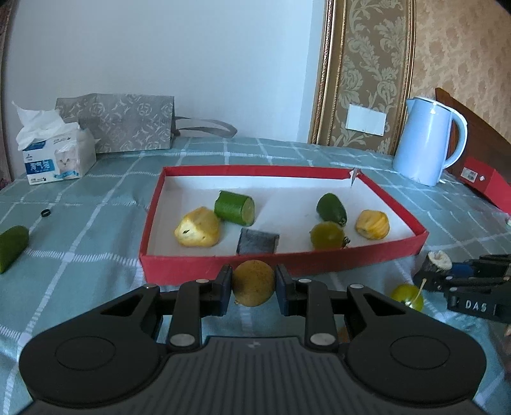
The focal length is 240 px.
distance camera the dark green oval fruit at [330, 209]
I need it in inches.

11.1 inches

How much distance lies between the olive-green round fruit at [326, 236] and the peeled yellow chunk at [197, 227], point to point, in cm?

12.3 centimetres

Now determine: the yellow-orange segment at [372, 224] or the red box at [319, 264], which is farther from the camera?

the yellow-orange segment

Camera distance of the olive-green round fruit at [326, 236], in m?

0.226 metres

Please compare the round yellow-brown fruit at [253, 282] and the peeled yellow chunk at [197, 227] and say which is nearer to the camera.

the round yellow-brown fruit

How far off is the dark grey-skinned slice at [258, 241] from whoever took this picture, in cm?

19.4 centimetres

